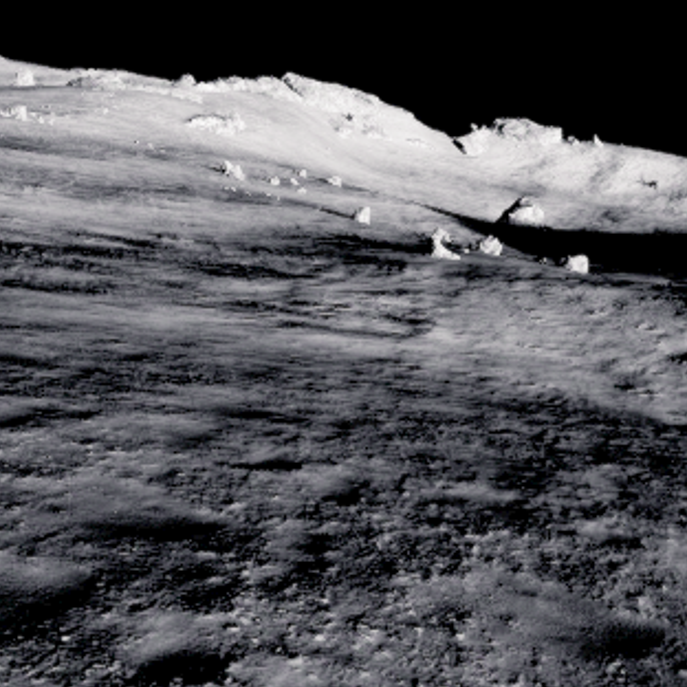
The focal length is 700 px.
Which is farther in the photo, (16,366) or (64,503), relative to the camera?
(16,366)

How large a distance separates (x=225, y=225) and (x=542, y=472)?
2973 cm

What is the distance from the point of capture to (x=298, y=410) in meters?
11.3

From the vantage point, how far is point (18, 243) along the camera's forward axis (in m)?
21.6

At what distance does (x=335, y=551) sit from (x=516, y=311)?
19.4 metres

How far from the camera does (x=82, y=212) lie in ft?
104

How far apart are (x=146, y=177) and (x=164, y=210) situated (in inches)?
614

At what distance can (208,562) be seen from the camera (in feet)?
20.1

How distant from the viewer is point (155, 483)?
7.46m

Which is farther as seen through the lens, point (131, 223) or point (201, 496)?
point (131, 223)

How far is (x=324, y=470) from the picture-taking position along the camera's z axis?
8.91 meters

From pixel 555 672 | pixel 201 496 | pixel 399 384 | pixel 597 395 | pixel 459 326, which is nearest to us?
pixel 555 672

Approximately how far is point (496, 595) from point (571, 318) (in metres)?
19.7

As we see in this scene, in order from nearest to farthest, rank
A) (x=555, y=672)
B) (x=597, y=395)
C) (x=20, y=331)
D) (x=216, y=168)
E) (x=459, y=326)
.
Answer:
(x=555, y=672), (x=20, y=331), (x=597, y=395), (x=459, y=326), (x=216, y=168)

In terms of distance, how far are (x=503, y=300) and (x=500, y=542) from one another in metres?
19.4

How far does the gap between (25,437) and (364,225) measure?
140 feet

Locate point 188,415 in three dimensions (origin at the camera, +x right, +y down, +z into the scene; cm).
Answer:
(-224, 100, 992)

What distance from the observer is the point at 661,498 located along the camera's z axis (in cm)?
1057

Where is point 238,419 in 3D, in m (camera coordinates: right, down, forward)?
(-1.56, 1.09, 10.20)

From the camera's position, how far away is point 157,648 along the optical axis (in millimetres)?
4832

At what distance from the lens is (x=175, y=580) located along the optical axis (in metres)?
5.72

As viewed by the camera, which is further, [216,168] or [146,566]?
[216,168]

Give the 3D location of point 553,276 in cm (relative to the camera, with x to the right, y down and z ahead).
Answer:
(951, -315, 3317)
